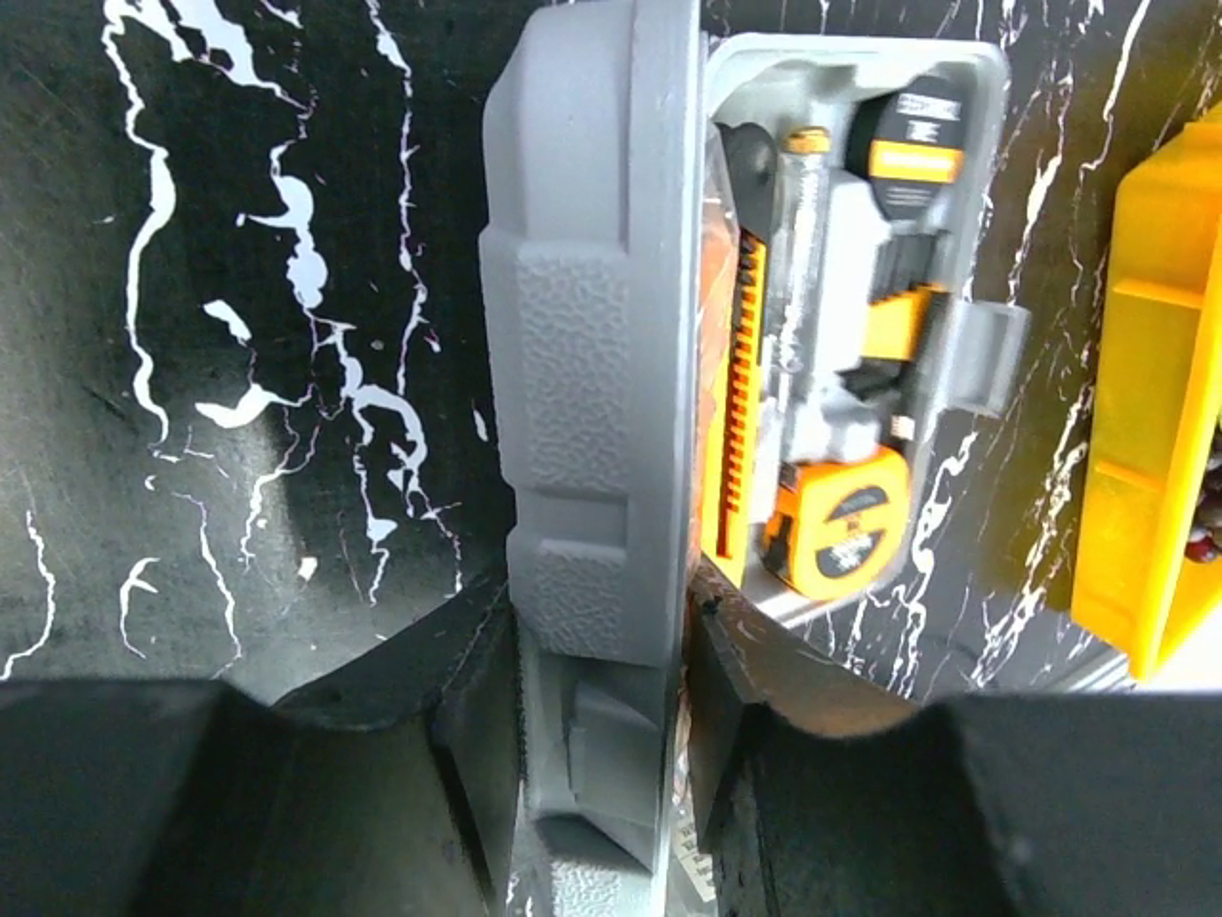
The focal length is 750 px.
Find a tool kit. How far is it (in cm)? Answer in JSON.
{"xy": [787, 276], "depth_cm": 22.5}
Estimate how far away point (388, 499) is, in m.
0.202
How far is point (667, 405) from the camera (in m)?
0.094
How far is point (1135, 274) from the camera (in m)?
0.358
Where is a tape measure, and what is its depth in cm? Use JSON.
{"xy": [833, 533], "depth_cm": 27.7}
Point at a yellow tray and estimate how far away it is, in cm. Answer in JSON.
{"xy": [1142, 597], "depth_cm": 46.6}
